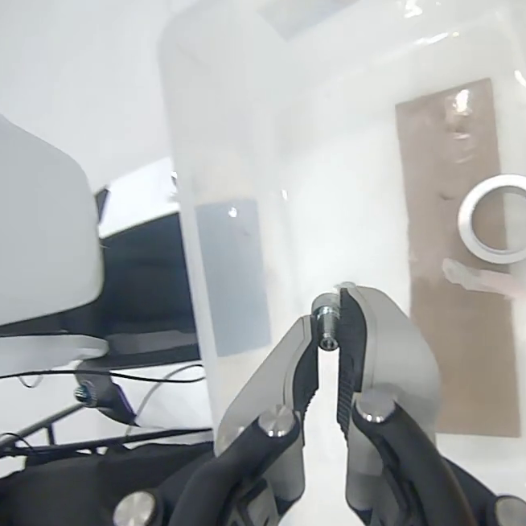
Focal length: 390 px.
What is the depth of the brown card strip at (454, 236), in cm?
24.3
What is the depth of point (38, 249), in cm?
29.6
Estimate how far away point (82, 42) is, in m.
1.453
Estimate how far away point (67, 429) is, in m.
1.147
